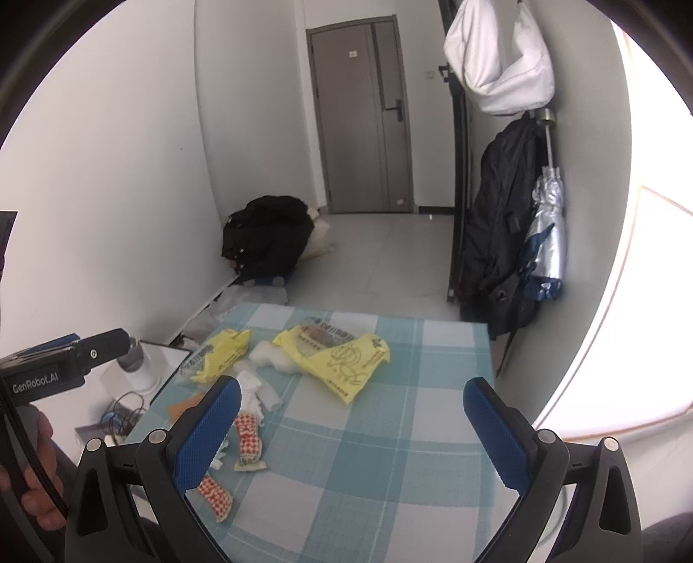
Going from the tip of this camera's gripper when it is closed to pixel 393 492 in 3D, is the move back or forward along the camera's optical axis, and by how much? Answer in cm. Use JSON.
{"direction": "forward", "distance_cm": 6.9}

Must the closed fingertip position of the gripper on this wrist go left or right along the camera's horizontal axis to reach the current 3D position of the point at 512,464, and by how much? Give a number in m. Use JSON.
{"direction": "right", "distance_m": 0.048}

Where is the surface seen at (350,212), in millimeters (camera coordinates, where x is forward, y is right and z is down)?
(2562, -32, -876)

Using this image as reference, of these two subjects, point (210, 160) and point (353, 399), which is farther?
point (210, 160)

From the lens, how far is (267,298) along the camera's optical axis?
110.8 centimetres

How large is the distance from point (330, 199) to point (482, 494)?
8.741 feet

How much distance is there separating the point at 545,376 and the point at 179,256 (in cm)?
133.0

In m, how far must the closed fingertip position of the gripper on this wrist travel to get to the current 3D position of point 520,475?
0.09

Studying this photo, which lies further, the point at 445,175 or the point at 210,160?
the point at 445,175

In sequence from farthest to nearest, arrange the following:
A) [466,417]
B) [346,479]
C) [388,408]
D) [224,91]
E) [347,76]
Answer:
[347,76], [224,91], [388,408], [466,417], [346,479]

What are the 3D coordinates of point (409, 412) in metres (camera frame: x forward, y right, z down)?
(0.272, 0.061, 0.123)

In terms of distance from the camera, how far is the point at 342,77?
5.830 ft

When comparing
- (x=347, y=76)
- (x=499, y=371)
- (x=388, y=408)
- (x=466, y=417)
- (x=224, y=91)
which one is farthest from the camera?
(x=347, y=76)

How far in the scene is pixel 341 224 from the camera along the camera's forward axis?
7.340ft

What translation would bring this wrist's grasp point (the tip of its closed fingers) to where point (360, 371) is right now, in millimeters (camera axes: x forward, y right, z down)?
(172, 6, 45)

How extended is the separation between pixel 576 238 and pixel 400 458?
40.2 cm

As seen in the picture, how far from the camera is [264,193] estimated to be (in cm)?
161.8

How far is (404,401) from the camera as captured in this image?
0.29 m

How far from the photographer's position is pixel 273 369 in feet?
1.14

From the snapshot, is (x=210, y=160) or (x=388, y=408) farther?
(x=210, y=160)

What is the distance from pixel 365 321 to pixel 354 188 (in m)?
2.28

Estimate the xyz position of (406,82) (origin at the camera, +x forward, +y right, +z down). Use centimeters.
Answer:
(168.9, 45.6, -188.0)

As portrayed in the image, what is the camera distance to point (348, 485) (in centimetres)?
21.0

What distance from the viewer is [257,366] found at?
348 millimetres

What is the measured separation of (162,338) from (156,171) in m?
0.71

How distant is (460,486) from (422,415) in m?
0.09

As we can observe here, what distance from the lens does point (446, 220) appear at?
7.083 feet
